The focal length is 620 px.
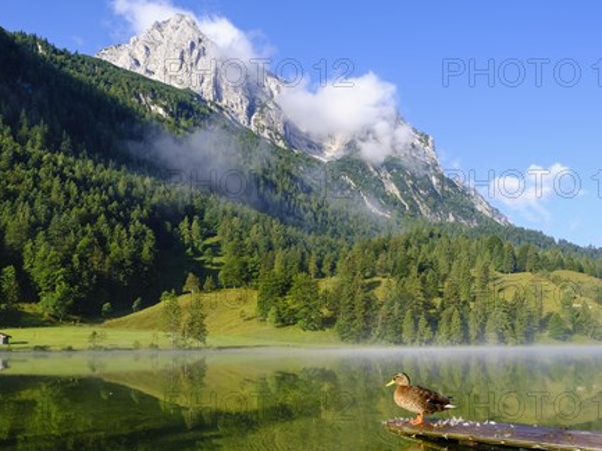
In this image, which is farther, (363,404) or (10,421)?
(363,404)

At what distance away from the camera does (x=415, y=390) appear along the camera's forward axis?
2556cm

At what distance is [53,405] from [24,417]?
468cm

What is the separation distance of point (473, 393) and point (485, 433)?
20009 mm

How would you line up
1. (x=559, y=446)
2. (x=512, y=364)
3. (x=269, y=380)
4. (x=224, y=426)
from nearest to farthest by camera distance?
(x=559, y=446) < (x=224, y=426) < (x=269, y=380) < (x=512, y=364)

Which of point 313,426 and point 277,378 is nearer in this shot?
point 313,426

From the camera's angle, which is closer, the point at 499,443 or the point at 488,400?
the point at 499,443

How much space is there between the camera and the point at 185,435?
26.3 meters

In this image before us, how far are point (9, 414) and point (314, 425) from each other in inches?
636

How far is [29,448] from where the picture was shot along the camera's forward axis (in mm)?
23247

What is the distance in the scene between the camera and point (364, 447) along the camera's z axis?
23882 mm

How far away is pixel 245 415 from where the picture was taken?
3176 cm

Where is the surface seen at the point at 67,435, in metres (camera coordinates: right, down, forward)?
(-10.02, 9.03, 26.38)

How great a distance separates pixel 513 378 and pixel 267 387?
80.2 feet

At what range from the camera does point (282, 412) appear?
3274cm

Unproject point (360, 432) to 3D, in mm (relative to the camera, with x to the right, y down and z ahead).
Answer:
(2634, 9145, 27092)

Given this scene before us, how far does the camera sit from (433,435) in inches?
958

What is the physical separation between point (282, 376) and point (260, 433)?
99.6ft

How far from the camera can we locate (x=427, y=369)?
6647cm

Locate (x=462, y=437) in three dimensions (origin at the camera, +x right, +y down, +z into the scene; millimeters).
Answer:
(6205, 8201, 23661)

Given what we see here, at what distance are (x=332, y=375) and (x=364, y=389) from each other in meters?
14.0

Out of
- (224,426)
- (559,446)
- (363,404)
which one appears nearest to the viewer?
(559,446)

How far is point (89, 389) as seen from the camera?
45.6 m
